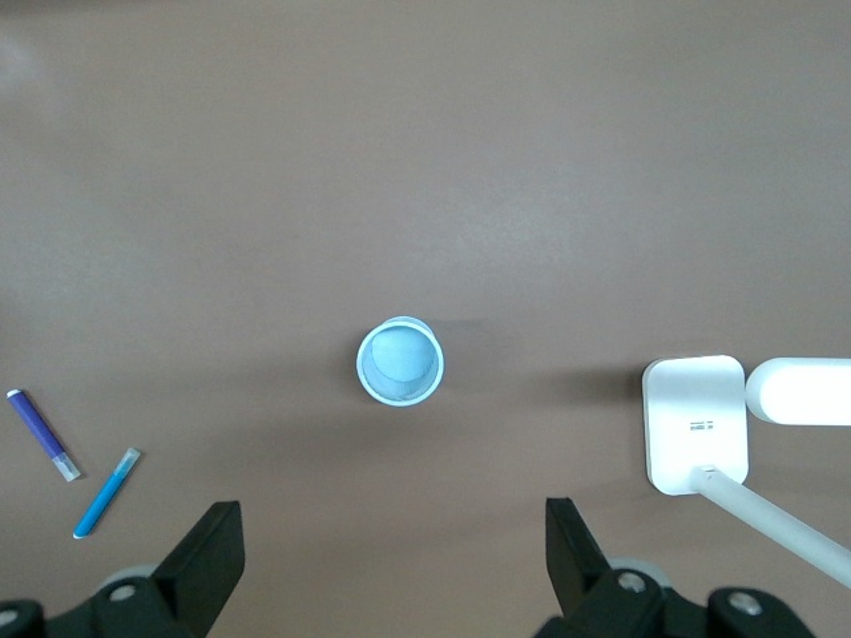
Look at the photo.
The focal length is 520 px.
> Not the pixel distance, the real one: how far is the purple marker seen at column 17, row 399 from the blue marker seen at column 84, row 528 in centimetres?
18.1
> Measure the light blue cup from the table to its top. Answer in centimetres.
7.9
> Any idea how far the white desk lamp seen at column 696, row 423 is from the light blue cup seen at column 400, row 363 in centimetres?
36.3
